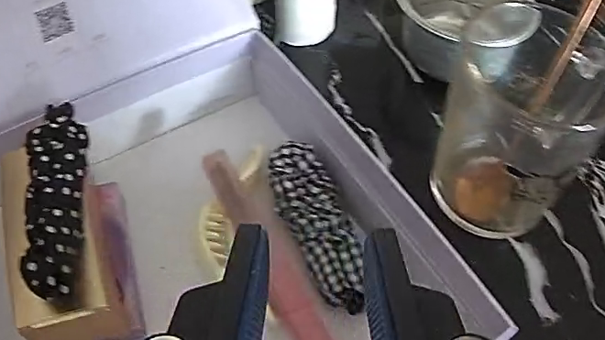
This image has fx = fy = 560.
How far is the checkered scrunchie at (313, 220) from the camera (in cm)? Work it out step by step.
Physical span ≈ 3.2 cm
Edge pixels: (295, 242), (350, 214)
Span in the image = sqrt((350 - 295)^2 + (242 - 214)^2) = 62 px
Depth = focal length * physical span / span in the image = 560 * 3.2 / 62 = 28.9 cm
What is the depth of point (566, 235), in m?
0.30
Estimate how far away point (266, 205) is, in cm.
30.6
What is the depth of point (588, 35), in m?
0.27
